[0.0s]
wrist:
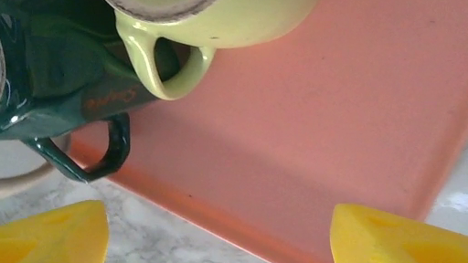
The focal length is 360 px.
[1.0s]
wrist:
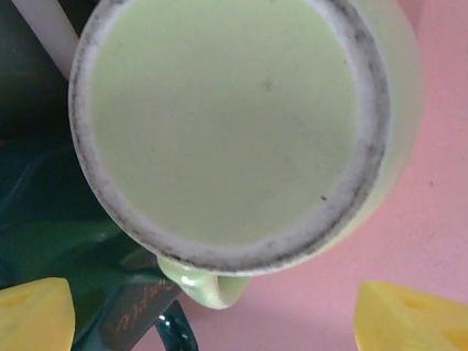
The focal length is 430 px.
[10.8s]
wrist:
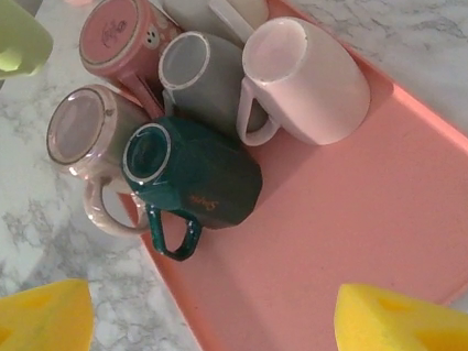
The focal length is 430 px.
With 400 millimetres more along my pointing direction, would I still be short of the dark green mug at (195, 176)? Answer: no
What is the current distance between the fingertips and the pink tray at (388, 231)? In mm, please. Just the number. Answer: 269
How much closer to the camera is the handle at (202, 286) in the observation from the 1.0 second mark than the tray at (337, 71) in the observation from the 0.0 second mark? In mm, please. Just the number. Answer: 95
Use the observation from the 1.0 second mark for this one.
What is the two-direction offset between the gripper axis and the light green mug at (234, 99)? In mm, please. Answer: 3 right and 47 up
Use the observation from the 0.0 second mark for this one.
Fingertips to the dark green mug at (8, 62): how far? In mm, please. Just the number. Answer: 89
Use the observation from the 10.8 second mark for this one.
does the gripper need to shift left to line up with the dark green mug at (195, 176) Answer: yes
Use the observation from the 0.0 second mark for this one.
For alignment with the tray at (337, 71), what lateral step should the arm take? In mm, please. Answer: 62 right
